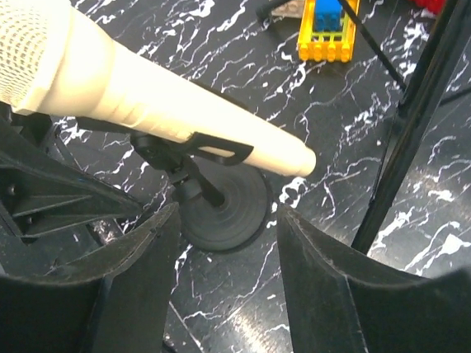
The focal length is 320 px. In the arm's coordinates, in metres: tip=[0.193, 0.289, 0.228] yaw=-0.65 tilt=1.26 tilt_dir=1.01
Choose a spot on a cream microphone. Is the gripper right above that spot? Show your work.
Cream microphone: pixel (38, 58)
Spot straight below the gripper: (281, 260)
Offset right in the picture ≈ -0.047 m
Offset up in the picture ≈ 0.039 m
Picture right, in the arm's axes = (cos(yaw), sin(yaw)) = (cos(-0.65), sin(-0.65)) = (0.796, -0.605)
Picture up, in the arm's axes = (-sin(yaw), cos(yaw)) = (0.605, 0.796)
Move = offset right × picture right + offset up × picture up = -0.047 × (0.796, -0.605) + 0.039 × (0.605, 0.796) = (-0.014, 0.059) m
New position = tip + move = (0.193, 0.289) + (-0.014, 0.059) = (0.179, 0.348) m
Length of the move = √((-0.014)² + 0.059²) = 0.061 m
Lined up (within 0.02 m)? 0.061 ≥ 0.02, so no
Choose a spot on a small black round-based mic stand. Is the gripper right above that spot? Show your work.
Small black round-based mic stand: pixel (223, 196)
Spot straight below the gripper: (281, 260)
Offset right in the picture ≈ -0.063 m
Offset up in the picture ≈ 0.074 m
Picture right, in the arm's axes = (cos(yaw), sin(yaw)) = (cos(-0.65), sin(-0.65)) = (0.796, -0.605)
Picture up, in the arm's axes = (-sin(yaw), cos(yaw)) = (0.605, 0.796)
Move = offset right × picture right + offset up × picture up = -0.063 × (0.796, -0.605) + 0.074 × (0.605, 0.796) = (-0.005, 0.097) m
New position = tip + move = (0.193, 0.289) + (-0.005, 0.097) = (0.188, 0.386) m
Length of the move = √((-0.005)² + 0.097²) = 0.097 m
Lined up (within 0.02 m)? 0.097 ≥ 0.02, so no
